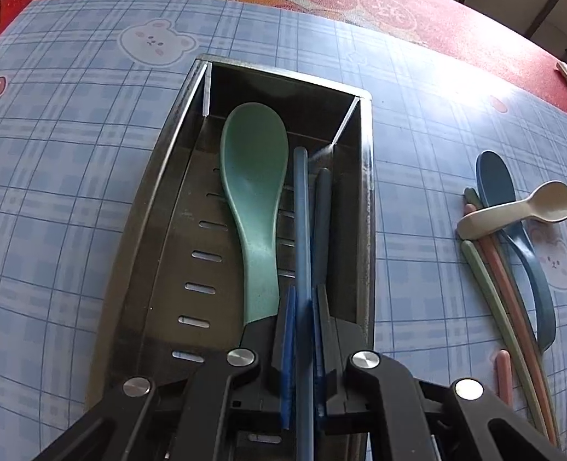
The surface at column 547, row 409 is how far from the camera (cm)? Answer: 14.8
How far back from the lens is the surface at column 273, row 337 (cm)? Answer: 9.0
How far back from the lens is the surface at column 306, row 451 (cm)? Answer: 9.4
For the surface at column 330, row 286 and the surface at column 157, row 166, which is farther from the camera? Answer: surface at column 330, row 286
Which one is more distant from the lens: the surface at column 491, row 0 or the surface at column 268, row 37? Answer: surface at column 491, row 0
